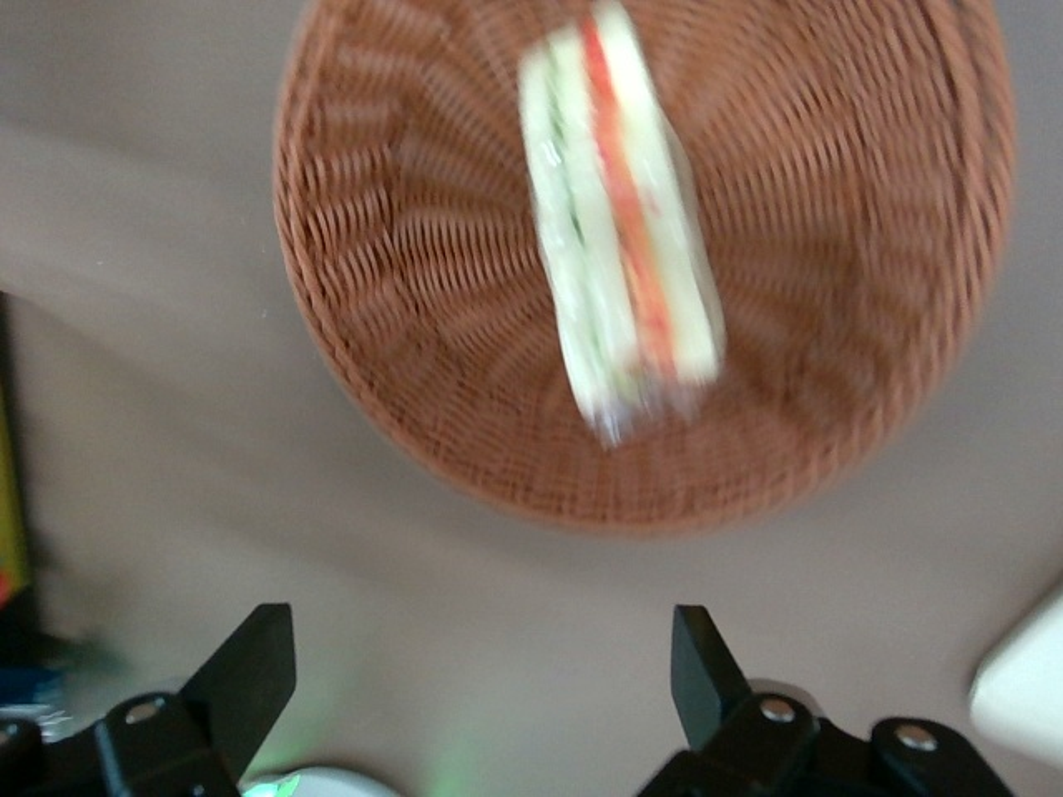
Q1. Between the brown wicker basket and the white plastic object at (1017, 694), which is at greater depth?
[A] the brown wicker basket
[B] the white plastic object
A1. B

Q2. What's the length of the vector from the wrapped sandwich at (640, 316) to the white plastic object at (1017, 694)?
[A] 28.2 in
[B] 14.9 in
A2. B

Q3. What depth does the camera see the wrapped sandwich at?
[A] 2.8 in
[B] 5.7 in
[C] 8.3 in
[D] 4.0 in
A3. C

